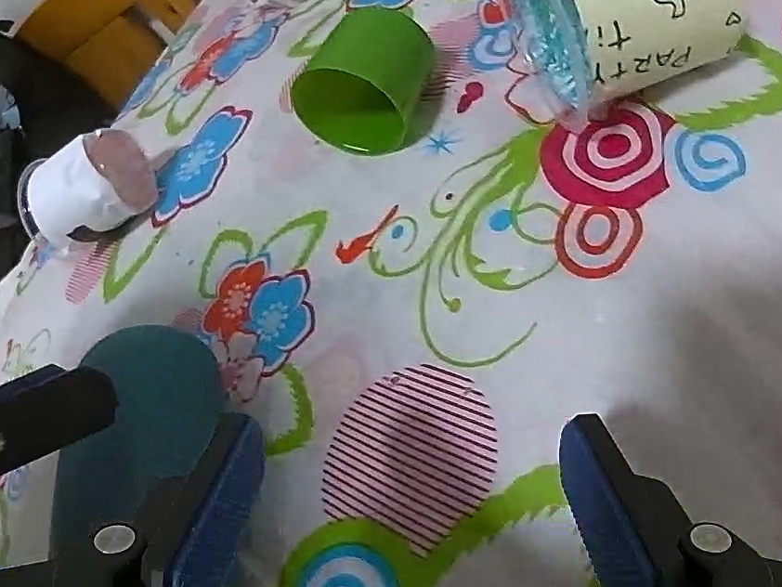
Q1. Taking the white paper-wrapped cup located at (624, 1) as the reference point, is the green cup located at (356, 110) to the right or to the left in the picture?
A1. left

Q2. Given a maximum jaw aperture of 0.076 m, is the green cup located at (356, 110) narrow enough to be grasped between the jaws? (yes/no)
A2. yes

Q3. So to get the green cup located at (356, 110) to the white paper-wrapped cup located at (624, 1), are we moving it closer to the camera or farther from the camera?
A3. closer

